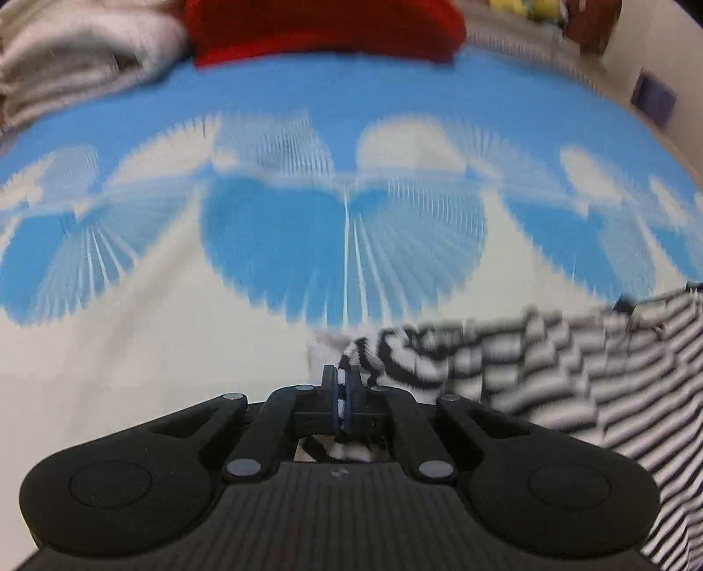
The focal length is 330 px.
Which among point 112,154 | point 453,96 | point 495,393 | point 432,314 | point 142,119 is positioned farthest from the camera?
point 453,96

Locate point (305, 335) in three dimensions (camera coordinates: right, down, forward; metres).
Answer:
(-0.023, 0.025, 0.194)

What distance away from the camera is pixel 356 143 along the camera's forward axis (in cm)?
32.2

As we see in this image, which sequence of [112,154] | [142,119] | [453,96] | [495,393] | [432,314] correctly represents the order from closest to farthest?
[495,393] < [432,314] < [112,154] < [142,119] < [453,96]

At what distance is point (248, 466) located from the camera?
59 mm

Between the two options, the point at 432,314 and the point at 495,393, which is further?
the point at 432,314

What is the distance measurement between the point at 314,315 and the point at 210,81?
0.484m

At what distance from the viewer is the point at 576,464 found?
5.1cm

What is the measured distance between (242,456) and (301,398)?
0.137 ft

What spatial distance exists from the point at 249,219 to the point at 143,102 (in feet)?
1.297

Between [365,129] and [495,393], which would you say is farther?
[365,129]

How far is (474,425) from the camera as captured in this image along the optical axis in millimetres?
76

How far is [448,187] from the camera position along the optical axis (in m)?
0.293

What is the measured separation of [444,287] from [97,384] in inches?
9.77

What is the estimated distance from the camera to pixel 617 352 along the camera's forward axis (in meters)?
0.183

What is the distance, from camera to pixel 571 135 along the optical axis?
0.431 m

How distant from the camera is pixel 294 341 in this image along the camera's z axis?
0.191 meters

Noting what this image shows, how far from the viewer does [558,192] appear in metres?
0.316

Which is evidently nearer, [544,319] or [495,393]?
[495,393]

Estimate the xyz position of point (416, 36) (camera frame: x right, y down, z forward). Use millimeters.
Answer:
(145, -509, 483)

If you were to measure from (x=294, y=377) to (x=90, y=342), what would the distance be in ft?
0.490

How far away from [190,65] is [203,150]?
396 mm

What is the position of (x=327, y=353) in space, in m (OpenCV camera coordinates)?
(-0.009, 0.035, 0.188)
